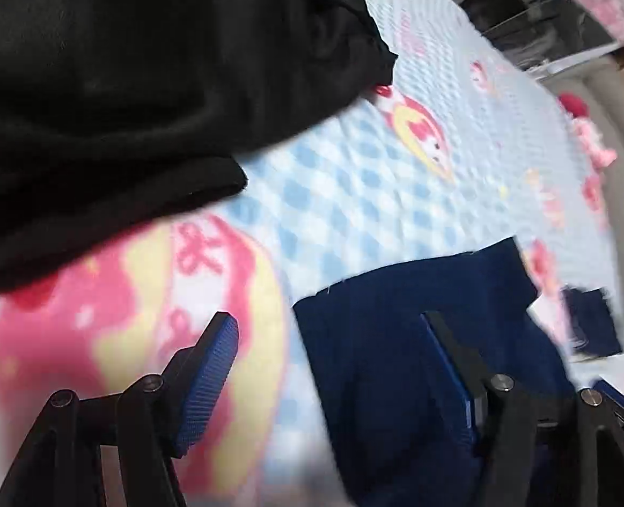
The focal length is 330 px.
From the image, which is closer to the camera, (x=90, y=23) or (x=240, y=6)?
(x=90, y=23)

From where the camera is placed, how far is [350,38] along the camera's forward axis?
243 mm

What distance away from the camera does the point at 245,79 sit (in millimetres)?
163

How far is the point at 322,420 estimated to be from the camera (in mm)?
153

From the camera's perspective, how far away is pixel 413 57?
45.2 cm

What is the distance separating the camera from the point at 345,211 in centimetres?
21.6

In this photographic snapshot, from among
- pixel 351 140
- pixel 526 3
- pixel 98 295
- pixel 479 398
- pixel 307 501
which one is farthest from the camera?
pixel 526 3

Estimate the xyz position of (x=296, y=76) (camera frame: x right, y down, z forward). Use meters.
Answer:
(-0.012, -0.123, 0.209)

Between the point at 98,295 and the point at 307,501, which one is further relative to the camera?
the point at 307,501

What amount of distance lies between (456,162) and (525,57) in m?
2.084

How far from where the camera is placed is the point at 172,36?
11.7 cm

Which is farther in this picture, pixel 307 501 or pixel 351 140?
pixel 351 140

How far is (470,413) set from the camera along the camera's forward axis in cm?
6.7

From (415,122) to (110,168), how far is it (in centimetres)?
33.1

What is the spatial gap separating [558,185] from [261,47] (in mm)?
839

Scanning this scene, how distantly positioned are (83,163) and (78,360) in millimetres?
71

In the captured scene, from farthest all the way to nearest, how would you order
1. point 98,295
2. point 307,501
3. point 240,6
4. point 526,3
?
point 526,3 → point 240,6 → point 307,501 → point 98,295

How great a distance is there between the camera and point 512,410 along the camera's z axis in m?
0.061

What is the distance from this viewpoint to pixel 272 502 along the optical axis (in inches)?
4.73

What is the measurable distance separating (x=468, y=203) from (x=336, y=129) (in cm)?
19.9

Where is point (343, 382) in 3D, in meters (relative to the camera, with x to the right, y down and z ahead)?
(0.016, 0.069, 0.167)

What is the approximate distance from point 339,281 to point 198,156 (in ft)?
0.341

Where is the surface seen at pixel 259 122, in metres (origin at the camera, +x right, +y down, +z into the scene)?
(-0.030, -0.073, 0.174)
